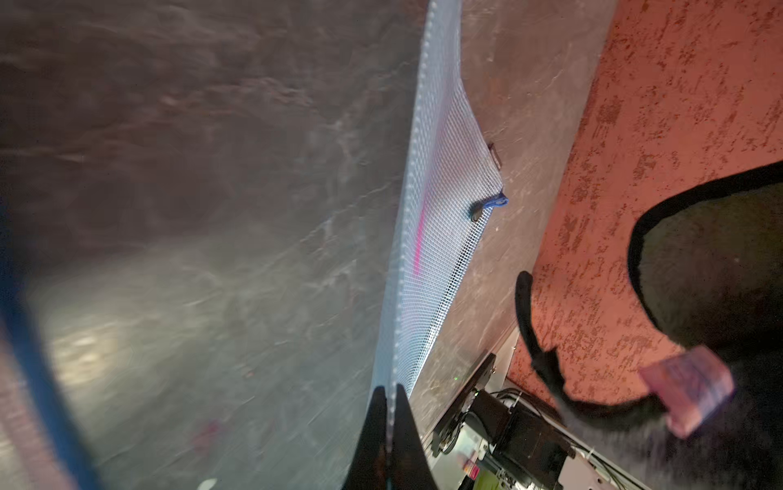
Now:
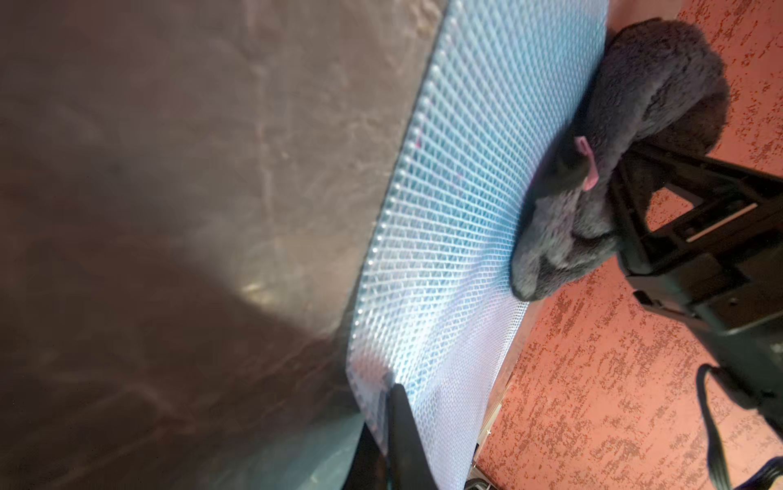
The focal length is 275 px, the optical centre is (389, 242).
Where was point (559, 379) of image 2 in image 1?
[573, 292]
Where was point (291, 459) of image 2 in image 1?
[289, 320]
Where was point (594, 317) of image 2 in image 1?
[600, 230]
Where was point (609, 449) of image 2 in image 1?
[624, 346]
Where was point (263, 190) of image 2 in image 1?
[232, 195]
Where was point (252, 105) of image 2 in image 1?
[218, 168]
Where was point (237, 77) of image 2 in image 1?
[210, 161]
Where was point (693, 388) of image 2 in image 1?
hidden
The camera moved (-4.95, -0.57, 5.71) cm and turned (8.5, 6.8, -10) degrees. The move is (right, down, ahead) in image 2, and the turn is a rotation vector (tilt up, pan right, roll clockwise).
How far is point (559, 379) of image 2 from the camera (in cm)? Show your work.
In image 1: (573, 292)
Lens distortion: small, but non-square pixels can throw off triangulation
Depth by eye ~ 56.5 cm
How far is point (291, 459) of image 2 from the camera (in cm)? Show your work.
In image 1: (289, 320)
Lens distortion: small, but non-square pixels can throw off triangulation
Depth by eye ~ 7.0 cm
